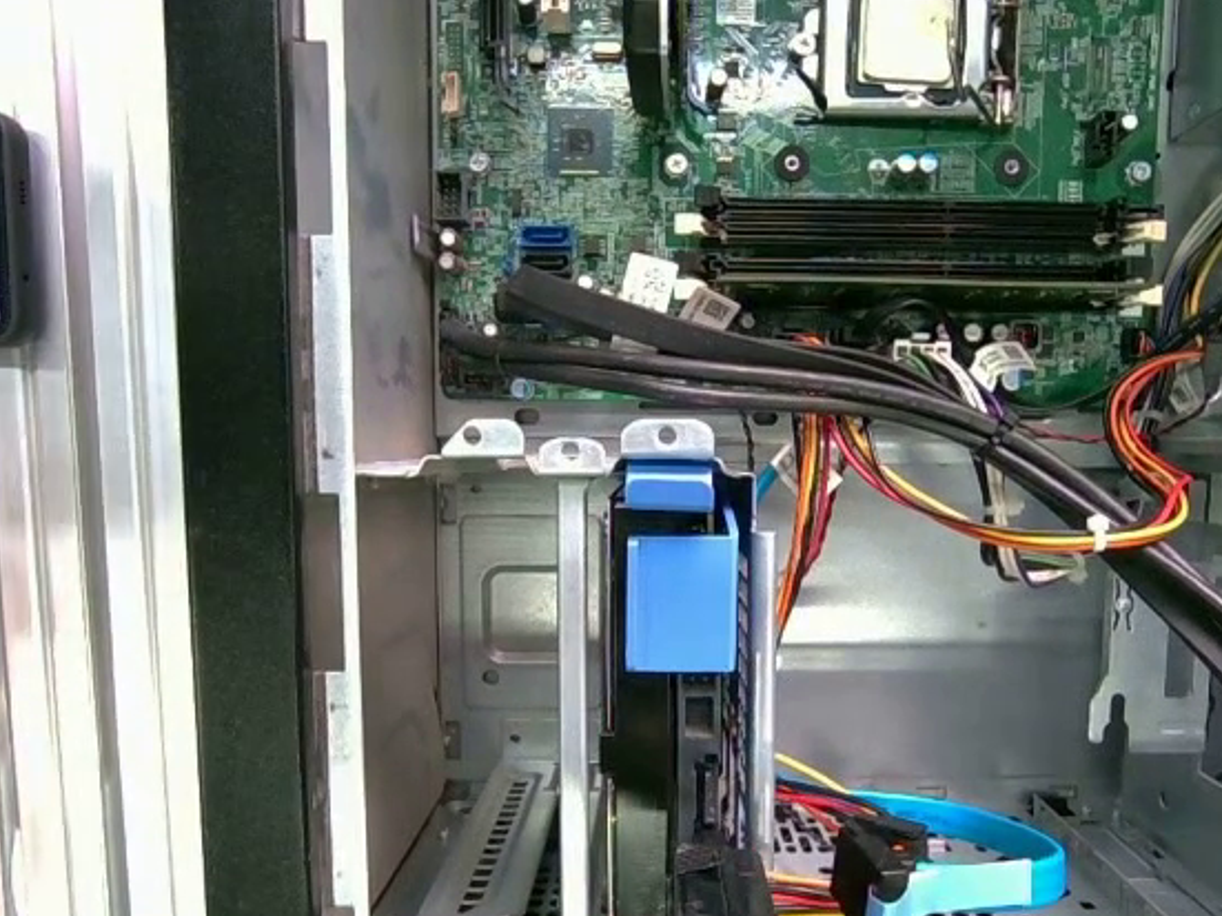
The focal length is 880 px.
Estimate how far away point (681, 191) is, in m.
0.294
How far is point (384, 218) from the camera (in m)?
0.247
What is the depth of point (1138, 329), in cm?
29.4
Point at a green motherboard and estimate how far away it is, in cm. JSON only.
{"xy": [542, 136], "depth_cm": 29.2}
